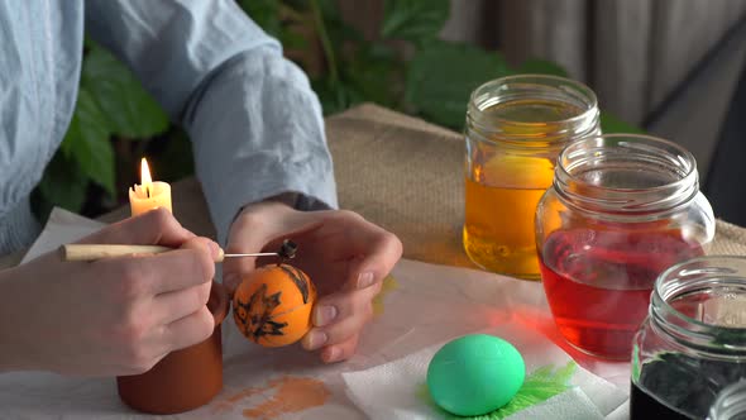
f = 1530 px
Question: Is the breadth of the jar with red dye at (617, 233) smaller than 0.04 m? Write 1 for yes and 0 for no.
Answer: 0

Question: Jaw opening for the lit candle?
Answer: 0.022 m

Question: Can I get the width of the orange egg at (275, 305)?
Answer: 0.047 m

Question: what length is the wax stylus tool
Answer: 0.121 m

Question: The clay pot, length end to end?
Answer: 0.080 m

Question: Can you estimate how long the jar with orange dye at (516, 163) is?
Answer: 0.131 m

